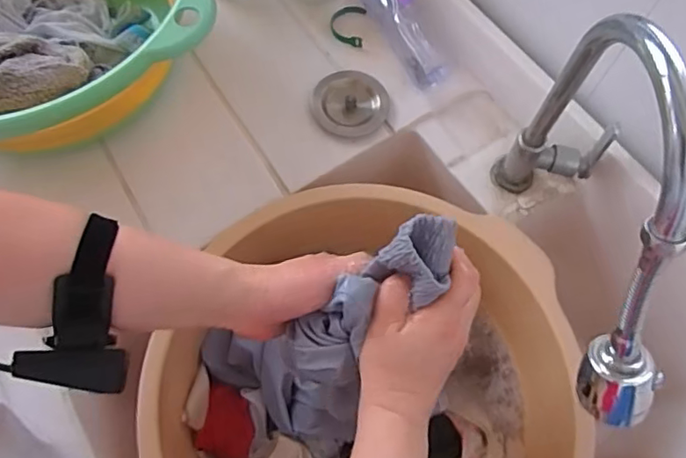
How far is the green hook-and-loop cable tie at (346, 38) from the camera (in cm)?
67.4
